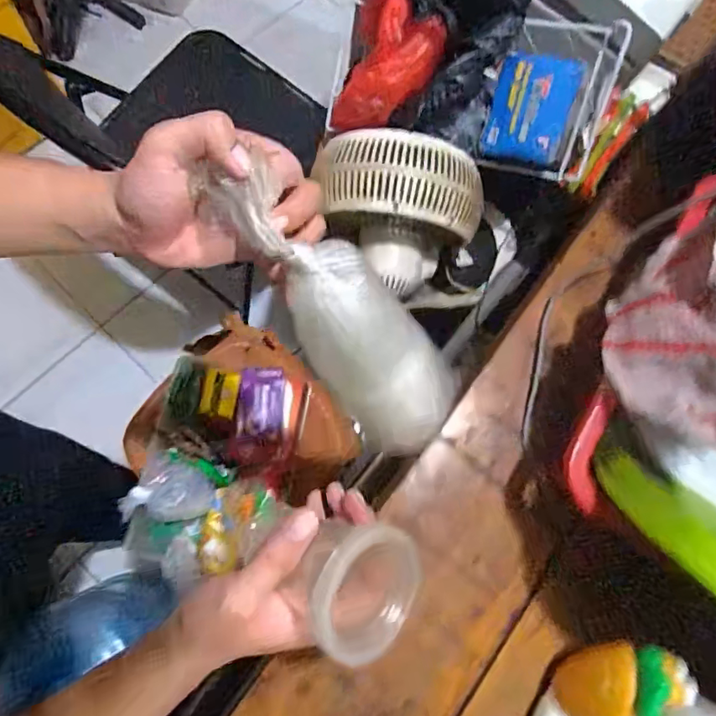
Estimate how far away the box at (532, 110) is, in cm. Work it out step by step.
Edge pixels: (548, 54), (517, 163)
Real size ≈ 13.6 cm
Apparent size = √((548 - 517)² + (163 - 54)²) = 113 px
Focal length ≈ 530 px
Depth = focal length · real size / apparent size = 530 · 13.6 / 113 = 63.8 cm
